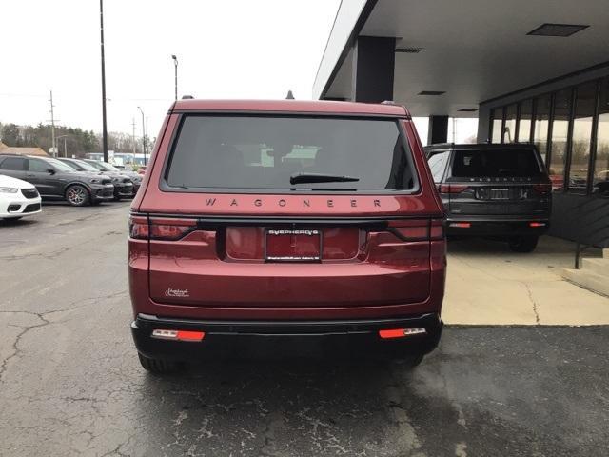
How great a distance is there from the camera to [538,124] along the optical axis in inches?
518

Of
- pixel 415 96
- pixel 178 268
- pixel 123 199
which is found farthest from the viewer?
pixel 123 199

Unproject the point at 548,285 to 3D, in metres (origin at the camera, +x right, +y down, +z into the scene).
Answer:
(3.05, 0.71, 6.40)

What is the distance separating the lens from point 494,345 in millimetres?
4426

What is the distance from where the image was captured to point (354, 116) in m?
3.08

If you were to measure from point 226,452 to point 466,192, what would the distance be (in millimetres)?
6088

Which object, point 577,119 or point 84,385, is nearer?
point 84,385

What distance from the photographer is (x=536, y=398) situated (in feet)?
11.4

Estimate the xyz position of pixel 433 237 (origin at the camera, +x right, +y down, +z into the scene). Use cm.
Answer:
(73, 5, 292)

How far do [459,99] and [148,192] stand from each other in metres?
15.7

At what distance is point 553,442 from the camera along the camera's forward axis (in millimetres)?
2928

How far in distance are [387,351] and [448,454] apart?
2.06 feet

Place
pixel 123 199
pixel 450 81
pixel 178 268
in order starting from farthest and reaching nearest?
pixel 123 199, pixel 450 81, pixel 178 268

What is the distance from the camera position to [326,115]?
3.07 m

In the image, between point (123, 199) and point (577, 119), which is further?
point (123, 199)

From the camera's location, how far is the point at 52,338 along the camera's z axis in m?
4.48

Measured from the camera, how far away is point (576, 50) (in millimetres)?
9508

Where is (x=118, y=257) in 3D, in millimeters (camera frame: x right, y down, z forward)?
(-3020, 471, 8320)

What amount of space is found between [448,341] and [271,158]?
2505 millimetres

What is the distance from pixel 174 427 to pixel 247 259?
1.13 meters

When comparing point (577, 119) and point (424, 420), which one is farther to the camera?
point (577, 119)

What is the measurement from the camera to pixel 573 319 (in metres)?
5.11

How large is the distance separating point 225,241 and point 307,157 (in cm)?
71
